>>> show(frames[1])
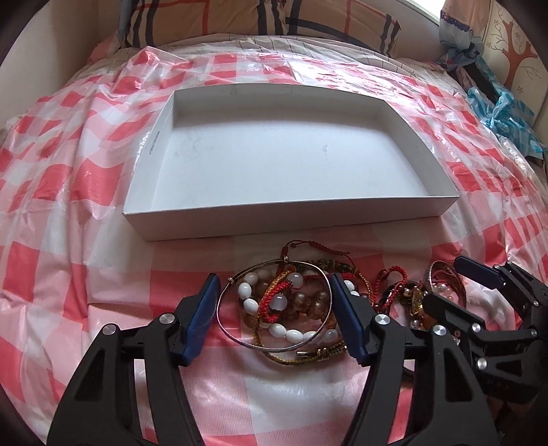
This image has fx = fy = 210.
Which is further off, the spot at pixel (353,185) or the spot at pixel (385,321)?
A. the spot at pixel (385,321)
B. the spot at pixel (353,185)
B. the spot at pixel (353,185)
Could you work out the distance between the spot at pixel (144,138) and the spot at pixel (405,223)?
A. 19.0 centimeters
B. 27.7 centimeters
B. 27.7 centimeters
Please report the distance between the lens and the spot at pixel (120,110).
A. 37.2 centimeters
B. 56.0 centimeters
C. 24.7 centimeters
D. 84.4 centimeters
C. 24.7 centimeters
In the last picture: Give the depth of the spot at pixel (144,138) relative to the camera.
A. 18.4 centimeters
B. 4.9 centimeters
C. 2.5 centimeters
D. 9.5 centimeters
A. 18.4 centimeters
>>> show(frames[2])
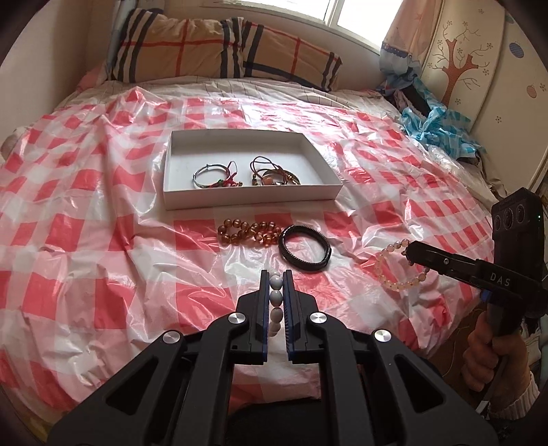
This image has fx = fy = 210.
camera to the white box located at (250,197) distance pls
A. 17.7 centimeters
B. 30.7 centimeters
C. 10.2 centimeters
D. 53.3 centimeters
B. 30.7 centimeters
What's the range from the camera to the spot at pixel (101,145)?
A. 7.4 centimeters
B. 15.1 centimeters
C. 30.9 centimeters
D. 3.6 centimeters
C. 30.9 centimeters
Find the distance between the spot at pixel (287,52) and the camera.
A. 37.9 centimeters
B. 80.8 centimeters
B. 80.8 centimeters
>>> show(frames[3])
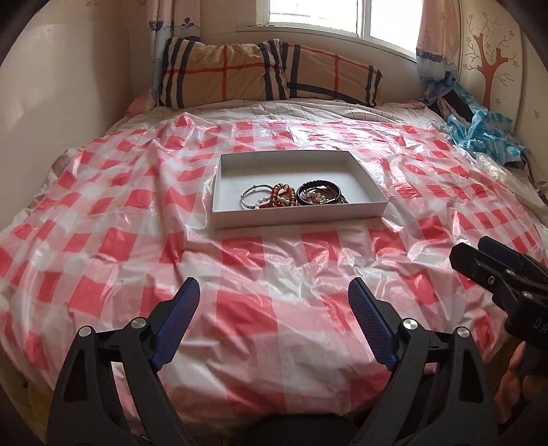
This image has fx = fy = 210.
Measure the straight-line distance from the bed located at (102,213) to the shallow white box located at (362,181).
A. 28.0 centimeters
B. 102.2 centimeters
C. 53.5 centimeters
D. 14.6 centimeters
C. 53.5 centimeters
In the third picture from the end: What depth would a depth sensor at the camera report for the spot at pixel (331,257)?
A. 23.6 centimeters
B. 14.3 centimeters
B. 14.3 centimeters
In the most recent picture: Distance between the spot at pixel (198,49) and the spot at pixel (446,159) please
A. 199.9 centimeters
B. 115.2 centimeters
B. 115.2 centimeters
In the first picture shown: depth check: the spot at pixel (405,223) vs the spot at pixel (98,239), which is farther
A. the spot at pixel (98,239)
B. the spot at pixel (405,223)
B. the spot at pixel (405,223)
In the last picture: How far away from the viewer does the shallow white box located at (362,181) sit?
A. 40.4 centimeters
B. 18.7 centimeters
A. 40.4 centimeters
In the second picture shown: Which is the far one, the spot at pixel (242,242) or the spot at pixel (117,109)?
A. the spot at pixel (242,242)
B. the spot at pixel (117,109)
B. the spot at pixel (117,109)
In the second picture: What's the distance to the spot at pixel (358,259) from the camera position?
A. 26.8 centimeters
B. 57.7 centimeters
A. 26.8 centimeters
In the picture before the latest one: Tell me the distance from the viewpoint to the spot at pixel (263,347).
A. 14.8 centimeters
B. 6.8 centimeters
B. 6.8 centimeters
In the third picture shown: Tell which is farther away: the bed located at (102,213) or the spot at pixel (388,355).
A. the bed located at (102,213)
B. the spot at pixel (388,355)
A. the bed located at (102,213)
